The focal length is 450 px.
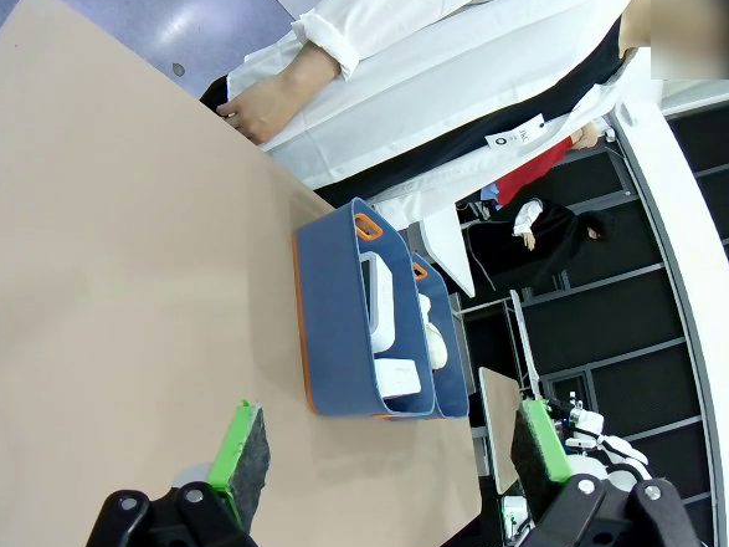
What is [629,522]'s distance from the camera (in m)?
0.079

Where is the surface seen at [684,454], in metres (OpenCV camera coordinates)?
(3.443, 1.914, 3.691)

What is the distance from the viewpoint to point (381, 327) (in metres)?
0.561

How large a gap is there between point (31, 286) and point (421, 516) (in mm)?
689

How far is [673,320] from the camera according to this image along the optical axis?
13.339 ft

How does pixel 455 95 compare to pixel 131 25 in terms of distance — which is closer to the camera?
pixel 455 95

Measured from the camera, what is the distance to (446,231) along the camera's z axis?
63.67 inches

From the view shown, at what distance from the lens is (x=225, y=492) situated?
0.097m

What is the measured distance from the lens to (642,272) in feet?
14.200

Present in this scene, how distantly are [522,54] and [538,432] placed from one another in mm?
598

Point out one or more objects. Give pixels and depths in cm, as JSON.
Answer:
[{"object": "clock", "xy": [398, 377], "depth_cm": 55.5}]

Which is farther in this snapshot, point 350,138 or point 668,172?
point 668,172

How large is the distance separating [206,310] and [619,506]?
38.4 centimetres

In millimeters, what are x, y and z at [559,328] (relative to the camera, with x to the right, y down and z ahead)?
(2185, 609, 4708)

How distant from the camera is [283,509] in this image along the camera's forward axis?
40.9cm

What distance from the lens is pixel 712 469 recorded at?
344.6cm

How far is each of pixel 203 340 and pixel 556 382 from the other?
491.0 cm

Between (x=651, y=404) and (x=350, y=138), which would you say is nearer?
(x=350, y=138)
